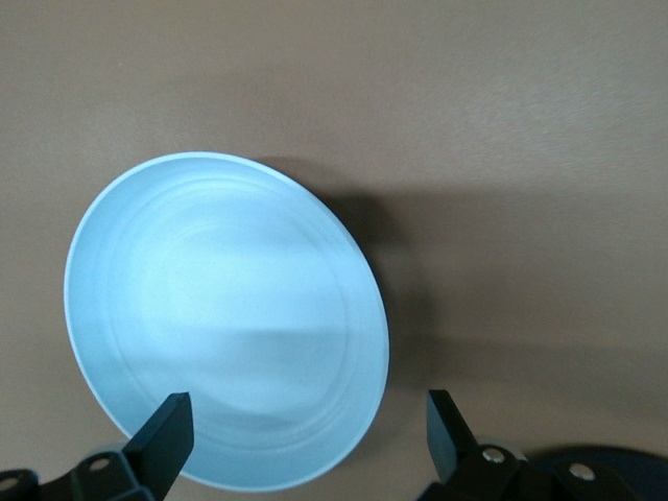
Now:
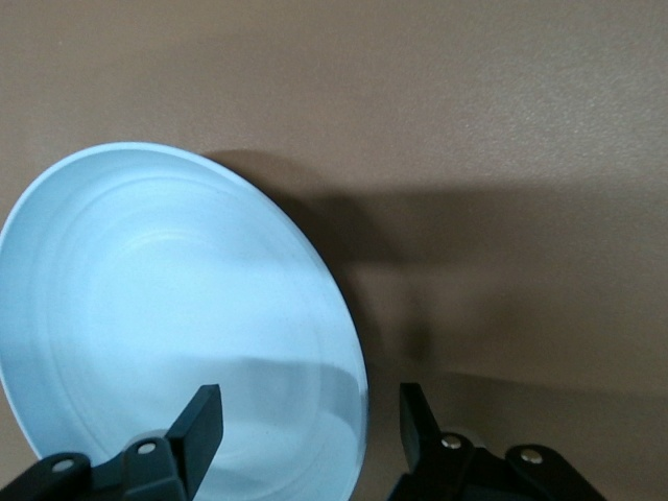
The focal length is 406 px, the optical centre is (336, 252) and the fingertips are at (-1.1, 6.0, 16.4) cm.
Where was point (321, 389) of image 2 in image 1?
[347, 347]
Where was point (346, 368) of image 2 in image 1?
[371, 331]
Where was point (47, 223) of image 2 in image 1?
[114, 217]
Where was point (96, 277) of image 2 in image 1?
[152, 260]
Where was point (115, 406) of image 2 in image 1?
[165, 367]
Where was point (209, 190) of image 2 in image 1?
[257, 189]
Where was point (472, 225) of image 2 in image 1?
[463, 217]
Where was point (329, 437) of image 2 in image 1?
[352, 382]
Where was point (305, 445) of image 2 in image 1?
[332, 387]
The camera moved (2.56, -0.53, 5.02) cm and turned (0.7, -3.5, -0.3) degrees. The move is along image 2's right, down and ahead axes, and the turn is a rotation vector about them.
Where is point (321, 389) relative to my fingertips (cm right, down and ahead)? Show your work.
Match in image 1: (347, 347)
Lens distortion: small
Corrected for the turn = (347, 347) rotated by (-0.7, 3.5, 0.3) degrees = (371, 353)
Parallax in x = 371 - 321 = 50 px
Pixels from centre = 371 - 336 = 35 px
Depth = (focal length * move right - pixels from centre * move ahead) / parallax = (406 * 2.56 - 35 * 5.02) / 50 = (1039.36 - 175.7) / 50 = 863.66 / 50 = 17.3 cm
Right of the camera = (x - centre x) * depth / focal length = (321 - 336) * 17.3 / 406 = -0.6 cm
Down from the camera = (y - centre y) * depth / focal length = (389 - 252) * 17.3 / 406 = 5.8 cm
From the fingertips = (right, down, depth) - fingertips = (-0.6, 5.8, 17.3) - (-1.1, 6.0, 16.4) = (0.5, -0.2, 0.9) cm
If I closed now, would that point be between the fingertips? maybe
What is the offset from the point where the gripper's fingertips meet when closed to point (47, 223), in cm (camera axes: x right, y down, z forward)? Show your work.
Match in image 1: (114, 217)
Lens distortion: small
Corrected for the turn = (114, 217) rotated by (-0.7, 3.5, 0.3) degrees = (146, 222)
Parallax in x = 146 - 47 = 99 px
Pixels from centre = 146 - 336 = -190 px
Depth = (focal length * move right - pixels from centre * move ahead) / parallax = (406 * 2.56 - (-190) * 5.02) / 99 = (1039.36 - (-953.8)) / 99 = 1993.16 / 99 = 20.1 cm
Right of the camera: about -14.5 cm
Down from the camera: about -1.4 cm
From the fingertips = (right, down, depth) - fingertips = (-14.5, -1.4, 20.1) - (-1.1, 6.0, 16.4) = (-13.4, -7.4, 3.7) cm
If I closed now, would that point be between the fingertips? no
